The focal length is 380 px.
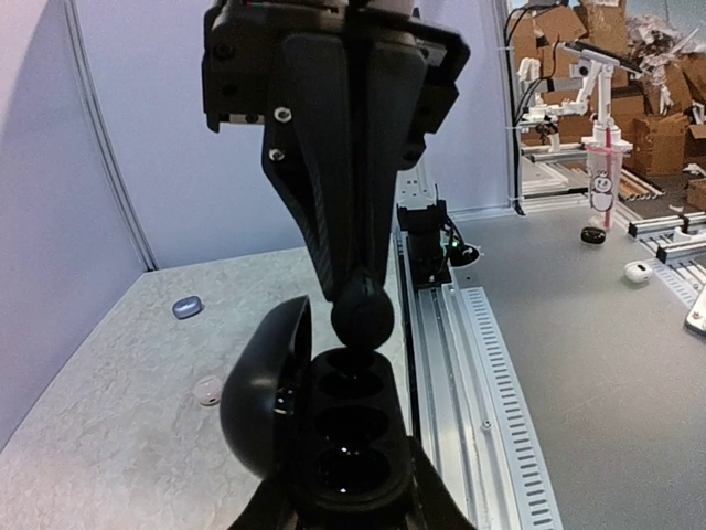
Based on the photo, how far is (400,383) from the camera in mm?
464

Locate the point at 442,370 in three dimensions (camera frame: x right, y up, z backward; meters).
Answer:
(0.122, -0.145, -0.469)

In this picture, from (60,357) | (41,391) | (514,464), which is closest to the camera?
(514,464)

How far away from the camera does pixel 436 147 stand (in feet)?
2.696

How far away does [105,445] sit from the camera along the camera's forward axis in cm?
42.9

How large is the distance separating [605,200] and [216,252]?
0.961 m

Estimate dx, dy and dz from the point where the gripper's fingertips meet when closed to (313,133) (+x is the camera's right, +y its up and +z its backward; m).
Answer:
(-0.010, 0.087, -0.005)

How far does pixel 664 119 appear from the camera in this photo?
2.584 m

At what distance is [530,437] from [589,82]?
0.854 m

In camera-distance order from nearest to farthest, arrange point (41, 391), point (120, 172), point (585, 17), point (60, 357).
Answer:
point (41, 391) < point (60, 357) < point (120, 172) < point (585, 17)

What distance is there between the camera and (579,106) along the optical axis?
41.43 inches

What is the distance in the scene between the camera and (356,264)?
0.100 meters

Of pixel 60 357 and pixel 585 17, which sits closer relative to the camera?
pixel 60 357

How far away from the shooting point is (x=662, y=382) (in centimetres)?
34.1

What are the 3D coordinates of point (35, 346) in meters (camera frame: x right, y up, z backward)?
(-0.648, -0.178, -0.574)

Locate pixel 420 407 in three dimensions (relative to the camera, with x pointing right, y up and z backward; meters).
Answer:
(0.085, -0.178, -0.423)

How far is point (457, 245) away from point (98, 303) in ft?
2.792

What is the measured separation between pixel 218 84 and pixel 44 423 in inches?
27.56

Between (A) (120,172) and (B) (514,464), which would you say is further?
(A) (120,172)

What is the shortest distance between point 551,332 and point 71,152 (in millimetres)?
1077

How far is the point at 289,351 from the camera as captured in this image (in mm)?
81

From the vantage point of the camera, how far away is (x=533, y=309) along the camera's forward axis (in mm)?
529

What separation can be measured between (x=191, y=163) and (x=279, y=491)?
94.3 centimetres

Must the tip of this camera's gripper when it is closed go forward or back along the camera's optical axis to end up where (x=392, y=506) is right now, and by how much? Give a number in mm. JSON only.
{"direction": "back", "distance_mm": 35}

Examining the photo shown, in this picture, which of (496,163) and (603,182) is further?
(496,163)

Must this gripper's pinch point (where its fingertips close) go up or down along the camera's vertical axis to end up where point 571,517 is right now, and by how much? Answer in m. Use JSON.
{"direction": "down", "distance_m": 0.189}

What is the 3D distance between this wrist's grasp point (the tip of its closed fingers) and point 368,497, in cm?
3.7
